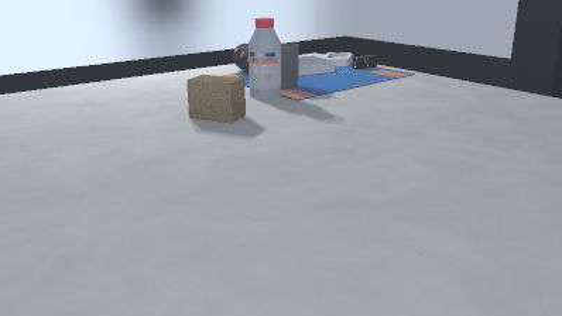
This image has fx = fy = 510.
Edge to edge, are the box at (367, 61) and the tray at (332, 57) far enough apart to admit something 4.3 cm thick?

no

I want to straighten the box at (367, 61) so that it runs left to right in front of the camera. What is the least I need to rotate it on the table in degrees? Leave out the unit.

35

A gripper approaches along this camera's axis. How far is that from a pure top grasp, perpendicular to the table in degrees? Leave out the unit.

69

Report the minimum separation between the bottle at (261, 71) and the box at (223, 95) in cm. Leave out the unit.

9.5

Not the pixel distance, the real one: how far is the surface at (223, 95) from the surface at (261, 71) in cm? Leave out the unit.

13.7

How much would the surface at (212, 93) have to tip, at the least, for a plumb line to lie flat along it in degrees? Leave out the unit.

0

